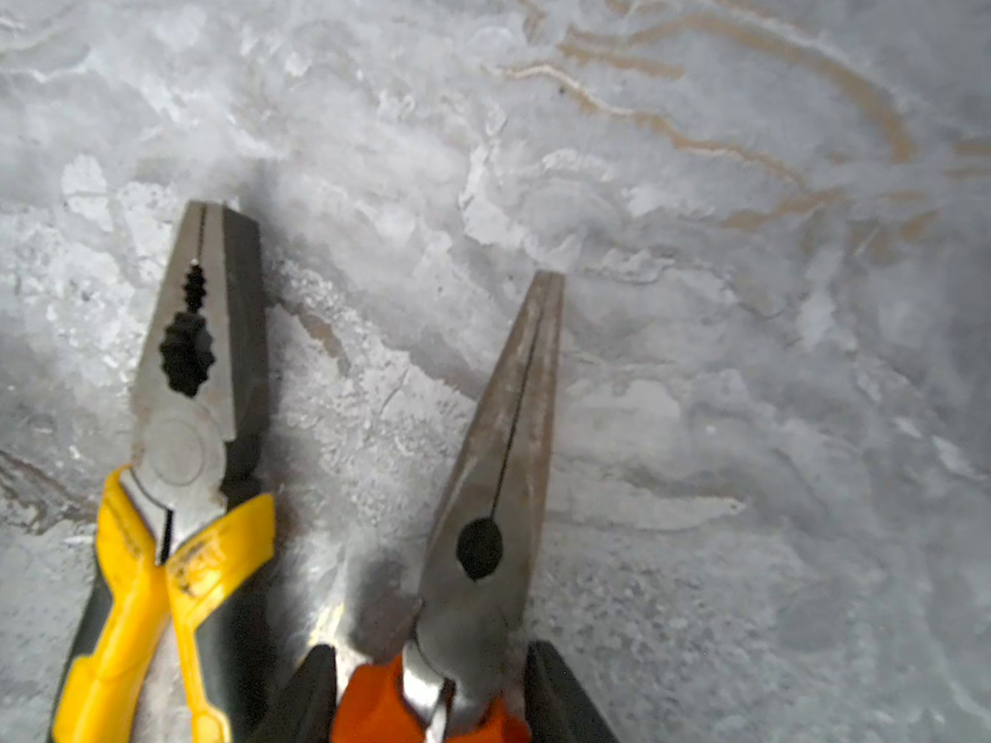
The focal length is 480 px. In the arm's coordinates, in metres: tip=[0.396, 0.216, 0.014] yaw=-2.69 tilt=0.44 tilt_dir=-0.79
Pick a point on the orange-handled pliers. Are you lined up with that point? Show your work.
Orange-handled pliers: pixel (449, 669)
Where the gripper would land: (438, 674)
Gap right in the picture ≈ 0.003 m
Gap up in the picture ≈ 0.007 m
Picture right, in the arm's axes = (cos(yaw), sin(yaw)) = (cos(-2.69), sin(-2.69)) = (-0.900, -0.436)
Picture up, in the arm's axes = (-sin(yaw), cos(yaw)) = (0.436, -0.900)
Move = gap right × picture right + gap up × picture up = 0.003 × (-0.900, -0.436) + 0.007 × (0.436, -0.900) = (0.000, -0.008) m
New position = tip + move = (0.396, 0.216) + (0.000, -0.008) = (0.396, 0.208) m
Distance to move = √(0.000² + (-0.008)²) = 0.008 m
Lined up (within 0.02 m)? 0.008 < 0.02, so yes
